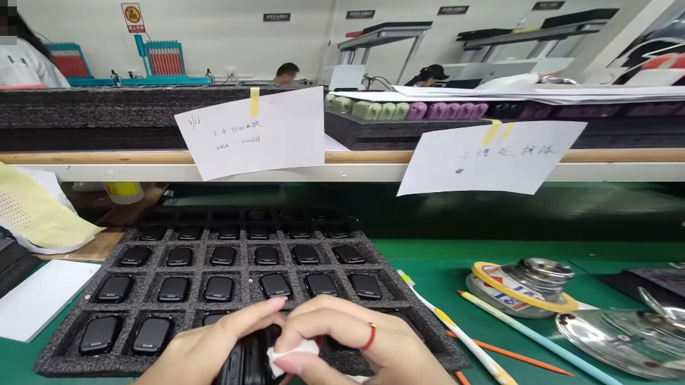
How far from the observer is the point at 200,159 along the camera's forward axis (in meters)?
0.209

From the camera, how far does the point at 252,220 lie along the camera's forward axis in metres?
0.419

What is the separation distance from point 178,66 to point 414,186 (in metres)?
2.996

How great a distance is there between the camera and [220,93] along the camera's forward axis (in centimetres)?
19.1

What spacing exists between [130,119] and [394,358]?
310mm

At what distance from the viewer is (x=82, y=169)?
0.566 ft

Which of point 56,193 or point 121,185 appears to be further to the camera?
point 121,185

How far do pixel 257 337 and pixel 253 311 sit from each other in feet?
0.100

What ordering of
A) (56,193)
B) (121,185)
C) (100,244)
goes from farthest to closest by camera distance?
(121,185), (100,244), (56,193)

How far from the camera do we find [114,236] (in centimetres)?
29.0

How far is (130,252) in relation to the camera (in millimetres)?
256

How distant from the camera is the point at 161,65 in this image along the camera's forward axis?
6.466 ft

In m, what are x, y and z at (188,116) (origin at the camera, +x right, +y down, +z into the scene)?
(-0.132, -0.096, 0.178)

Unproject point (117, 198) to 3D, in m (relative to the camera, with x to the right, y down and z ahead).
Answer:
(-0.471, 0.010, 0.353)

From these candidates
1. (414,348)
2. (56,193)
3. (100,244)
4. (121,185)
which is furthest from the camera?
(121,185)

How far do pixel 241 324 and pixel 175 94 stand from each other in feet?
0.846

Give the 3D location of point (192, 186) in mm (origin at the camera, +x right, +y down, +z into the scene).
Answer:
(-427, -34, 583)

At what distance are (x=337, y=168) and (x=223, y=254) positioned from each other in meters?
0.238

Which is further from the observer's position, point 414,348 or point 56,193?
point 56,193

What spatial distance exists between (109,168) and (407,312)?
43.4 centimetres

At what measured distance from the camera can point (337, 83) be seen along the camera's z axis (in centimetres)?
235.0

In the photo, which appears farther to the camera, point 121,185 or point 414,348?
point 121,185

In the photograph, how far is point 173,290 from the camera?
8.97 inches
